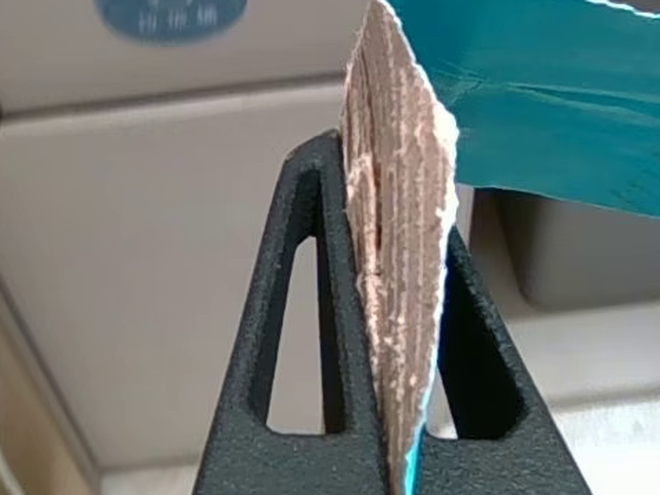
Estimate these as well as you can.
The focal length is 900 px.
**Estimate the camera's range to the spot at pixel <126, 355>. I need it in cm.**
That's 90.1 centimeters.

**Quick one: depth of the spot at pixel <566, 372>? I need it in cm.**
Approximately 111.4 centimeters.

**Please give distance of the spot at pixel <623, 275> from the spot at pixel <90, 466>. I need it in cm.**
Roughly 65.9 centimeters.

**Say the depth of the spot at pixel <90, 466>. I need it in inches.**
The depth is 41.6 inches.

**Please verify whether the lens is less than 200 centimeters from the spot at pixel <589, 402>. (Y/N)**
Y

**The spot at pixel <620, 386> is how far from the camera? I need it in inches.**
43.7 inches from the camera.

